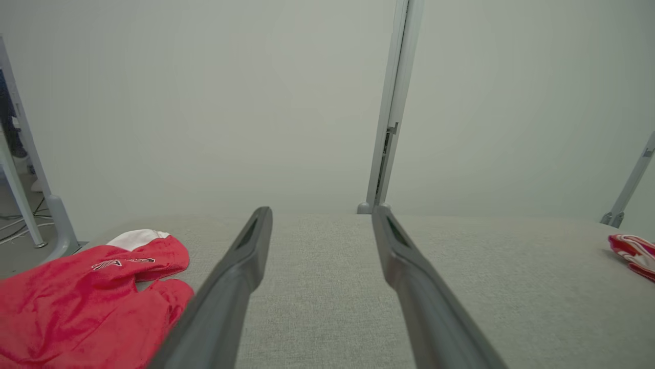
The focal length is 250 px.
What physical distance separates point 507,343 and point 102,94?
926 mm

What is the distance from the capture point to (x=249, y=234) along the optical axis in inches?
3.45

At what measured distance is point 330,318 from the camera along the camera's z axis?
247 mm

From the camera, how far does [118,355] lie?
178 millimetres

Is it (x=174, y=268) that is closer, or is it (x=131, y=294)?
(x=131, y=294)

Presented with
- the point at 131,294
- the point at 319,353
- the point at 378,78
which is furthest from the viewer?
the point at 378,78

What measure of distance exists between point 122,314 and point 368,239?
0.301 meters

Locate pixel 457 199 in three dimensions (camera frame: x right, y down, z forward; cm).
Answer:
(44.4, 1.5, 84.6)

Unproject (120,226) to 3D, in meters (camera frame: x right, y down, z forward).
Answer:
(-0.349, 0.054, 0.418)

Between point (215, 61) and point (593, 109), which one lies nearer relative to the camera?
point (215, 61)

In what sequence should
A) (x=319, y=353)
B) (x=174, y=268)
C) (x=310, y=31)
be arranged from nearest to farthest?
(x=319, y=353), (x=174, y=268), (x=310, y=31)

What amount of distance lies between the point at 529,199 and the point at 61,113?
1.446 metres

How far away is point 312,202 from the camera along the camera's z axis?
80.1 cm

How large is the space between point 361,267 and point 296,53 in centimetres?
56.1

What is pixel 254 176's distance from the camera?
2.451 feet

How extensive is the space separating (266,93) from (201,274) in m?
0.517

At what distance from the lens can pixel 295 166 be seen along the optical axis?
748mm

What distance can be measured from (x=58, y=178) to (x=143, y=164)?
0.830 ft

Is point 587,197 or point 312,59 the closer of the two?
point 312,59

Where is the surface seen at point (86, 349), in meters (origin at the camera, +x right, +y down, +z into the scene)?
(-0.189, 0.122, 0.187)

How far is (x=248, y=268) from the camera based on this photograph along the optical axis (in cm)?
7.5

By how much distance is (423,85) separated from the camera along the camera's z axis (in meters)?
0.691

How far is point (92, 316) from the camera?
8.70 inches
